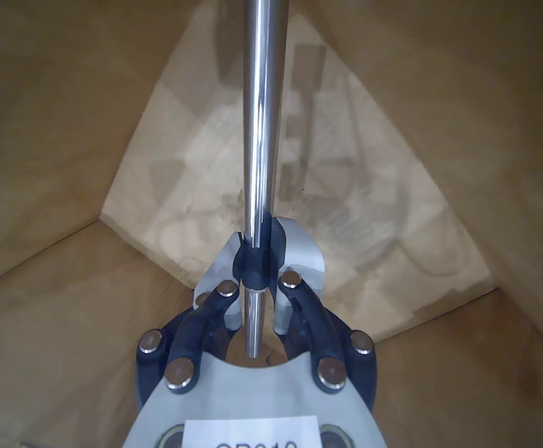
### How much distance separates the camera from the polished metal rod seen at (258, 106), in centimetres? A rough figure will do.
The polished metal rod seen at (258, 106) is at a depth of 8cm.

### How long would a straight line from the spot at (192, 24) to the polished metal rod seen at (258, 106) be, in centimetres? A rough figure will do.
The 3D distance between the spot at (192, 24) and the polished metal rod seen at (258, 106) comes to 8cm.

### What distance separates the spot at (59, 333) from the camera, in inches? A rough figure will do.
The camera sees the spot at (59, 333) at a depth of 5in.

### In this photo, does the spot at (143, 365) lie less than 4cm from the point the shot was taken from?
nope

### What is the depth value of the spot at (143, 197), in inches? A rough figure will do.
Along the camera's viewing axis, the spot at (143, 197) is 7in out.

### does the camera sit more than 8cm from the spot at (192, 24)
yep

